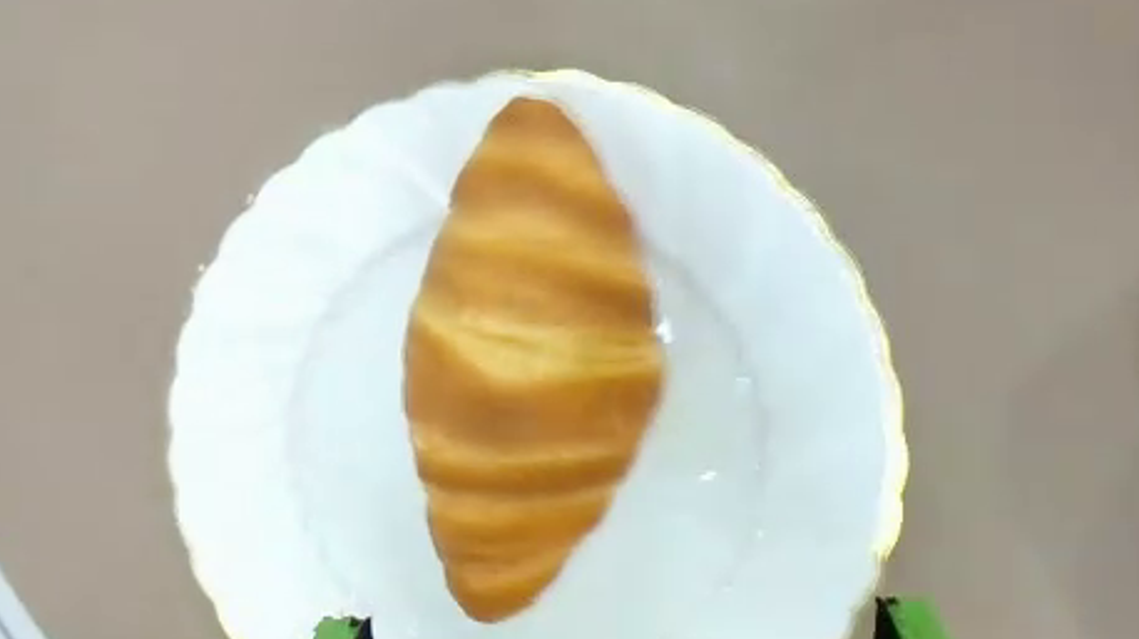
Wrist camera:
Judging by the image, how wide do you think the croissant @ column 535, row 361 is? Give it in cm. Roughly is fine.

It's about 7 centimetres across.

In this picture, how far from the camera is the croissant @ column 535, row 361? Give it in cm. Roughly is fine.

It's about 22 centimetres away.

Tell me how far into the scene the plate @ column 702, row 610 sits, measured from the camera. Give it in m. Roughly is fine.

The camera is 0.26 metres from the plate @ column 702, row 610.

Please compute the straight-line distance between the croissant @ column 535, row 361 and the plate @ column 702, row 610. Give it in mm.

Just about 100 millimetres.

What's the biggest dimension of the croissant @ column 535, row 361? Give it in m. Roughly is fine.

Best guess, 0.12 metres.

